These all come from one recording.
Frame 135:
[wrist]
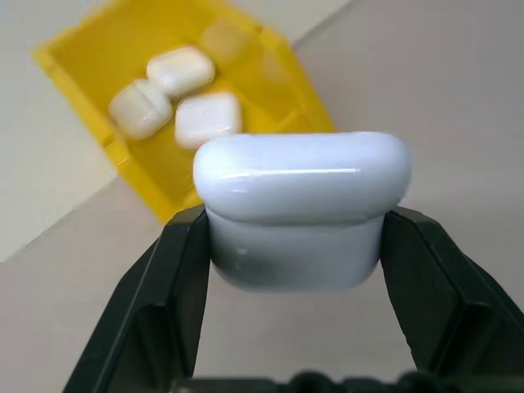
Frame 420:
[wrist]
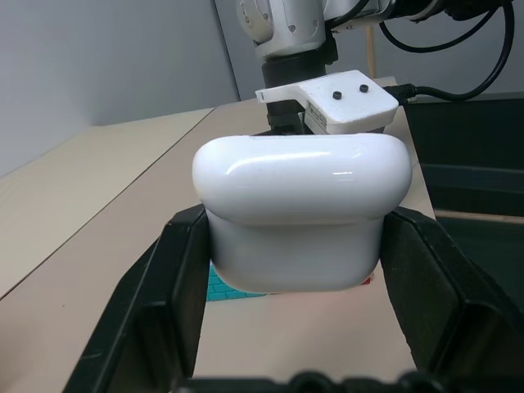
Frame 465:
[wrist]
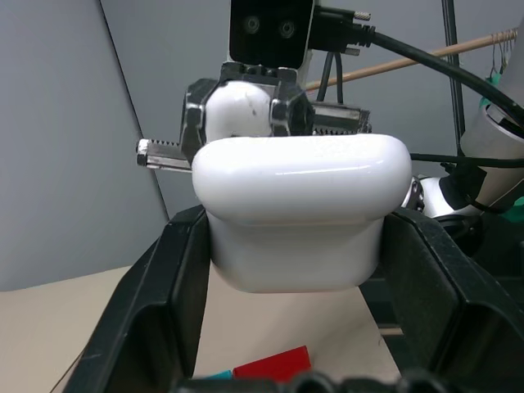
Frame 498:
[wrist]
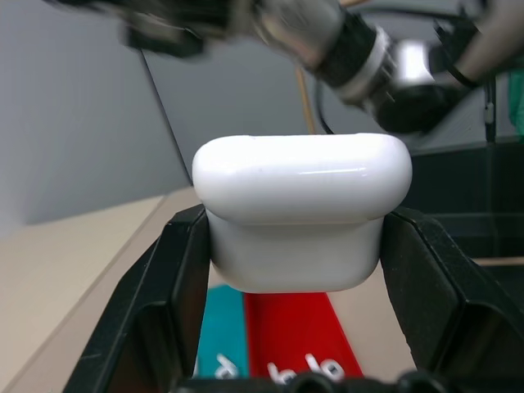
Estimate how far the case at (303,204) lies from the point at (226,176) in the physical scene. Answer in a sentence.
The point at (226,176) and the case at (303,204) are 1.9 centimeters apart.
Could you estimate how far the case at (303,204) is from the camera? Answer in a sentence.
From the viewpoint of this photo, the case at (303,204) is 7.4 centimeters away.
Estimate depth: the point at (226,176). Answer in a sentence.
In this image, the depth of the point at (226,176) is roughly 7.0 centimeters.
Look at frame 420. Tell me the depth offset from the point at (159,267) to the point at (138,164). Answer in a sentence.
Along the depth axis, the point at (138,164) lies beyond the point at (159,267) by 44.2 centimeters.
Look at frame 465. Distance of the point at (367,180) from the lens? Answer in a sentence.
In camera coordinates, the point at (367,180) has a depth of 6.9 centimeters.
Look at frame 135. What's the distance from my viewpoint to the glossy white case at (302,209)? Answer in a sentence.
The distance between the lens and the glossy white case at (302,209) is 7.4 centimeters.
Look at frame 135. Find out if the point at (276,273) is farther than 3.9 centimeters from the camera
Yes
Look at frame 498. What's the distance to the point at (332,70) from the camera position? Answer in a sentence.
The scene depth at the point at (332,70) is 26.5 centimeters.
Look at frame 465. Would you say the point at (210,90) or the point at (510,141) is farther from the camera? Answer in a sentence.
Of the point at (210,90) and the point at (510,141), the one farther from the camera is the point at (510,141).
